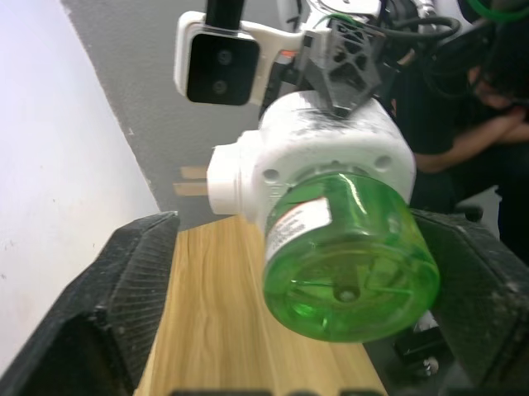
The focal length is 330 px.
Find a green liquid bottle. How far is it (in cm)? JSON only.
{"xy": [351, 274], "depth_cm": 8.0}
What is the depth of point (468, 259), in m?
0.072
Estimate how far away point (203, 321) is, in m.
0.420
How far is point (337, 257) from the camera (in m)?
0.079
